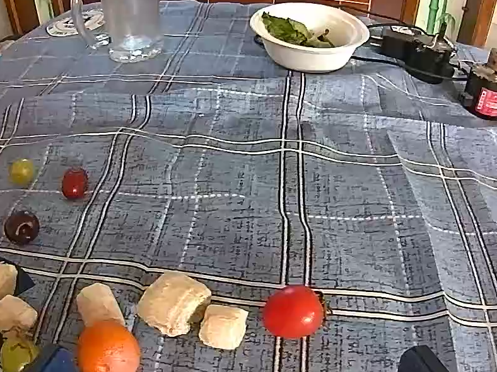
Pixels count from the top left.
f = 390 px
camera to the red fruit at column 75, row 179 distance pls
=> 12 in
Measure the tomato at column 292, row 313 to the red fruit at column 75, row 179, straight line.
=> 8 in
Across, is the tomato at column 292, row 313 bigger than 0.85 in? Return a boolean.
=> true
